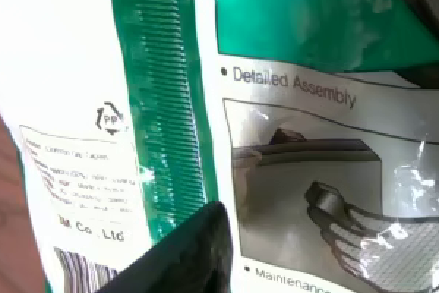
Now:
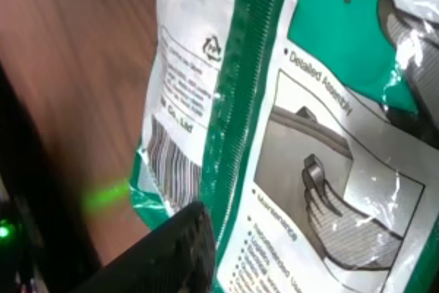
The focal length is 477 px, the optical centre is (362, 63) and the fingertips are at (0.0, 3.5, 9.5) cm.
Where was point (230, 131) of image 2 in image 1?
[181, 211]
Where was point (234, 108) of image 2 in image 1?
[175, 179]
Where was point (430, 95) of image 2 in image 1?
out of view
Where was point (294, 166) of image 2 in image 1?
[294, 209]
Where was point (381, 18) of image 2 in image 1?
out of view
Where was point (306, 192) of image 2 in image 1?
[324, 232]
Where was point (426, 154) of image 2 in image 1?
out of view
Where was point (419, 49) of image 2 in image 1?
out of view
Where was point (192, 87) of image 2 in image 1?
[101, 182]
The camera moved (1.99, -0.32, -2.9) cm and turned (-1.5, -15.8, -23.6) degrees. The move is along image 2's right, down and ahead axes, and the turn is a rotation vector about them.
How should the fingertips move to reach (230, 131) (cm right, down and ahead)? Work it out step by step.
Same point in image 1: (181, 211)
Lens distortion: small
Without the rotation = (181, 211) rotated by (1.5, 15.8, 23.6) degrees = (281, 135)
Parallax in x = 281 - 230 = 51 px
Pixels from centre = 281 - 362 = -81 px
Depth = (focal length × move right - pixels from centre × move ahead) / parallax = (477 × 1.99 - (-81) × (-2.9)) / 51 = (949.23 - 234.9) / 51 = 714.33 / 51 = 14.0 cm
Right of the camera = (x - centre x) × depth / focal length = (230 - 362) × 14.0 / 477 = -3.9 cm
Down from the camera = (y - centre y) × depth / focal length = (131 - 63) × 14.0 / 477 = 2.0 cm
Offset = (right, down, depth) - fingertips = (-3.9, 2.0, 14.0) - (0.0, 3.5, 9.5) = (-3.9, -1.5, 4.5) cm
Between the fingers? no
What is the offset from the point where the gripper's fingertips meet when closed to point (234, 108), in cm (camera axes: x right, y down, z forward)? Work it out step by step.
Same point in image 1: (175, 179)
Lens distortion: small
Without the rotation = (175, 179) rotated by (1.5, 15.8, 23.6) degrees = (287, 106)
Parallax in x = 287 - 234 = 53 px
Pixels from centre = 287 - 362 = -75 px
Depth = (focal length × move right - pixels from centre × move ahead) / parallax = (477 × 1.99 - (-75) × (-2.9)) / 53 = (949.23 - 217.5) / 53 = 731.73 / 53 = 13.8 cm
Right of the camera = (x - centre x) × depth / focal length = (234 - 362) × 13.8 / 477 = -3.7 cm
Down from the camera = (y - centre y) × depth / focal length = (108 - 63) × 13.8 / 477 = 1.3 cm
Offset = (right, down, depth) - fingertips = (-3.7, 1.3, 13.8) - (0.0, 3.5, 9.5) = (-3.7, -2.2, 4.3) cm
Between the fingers? no
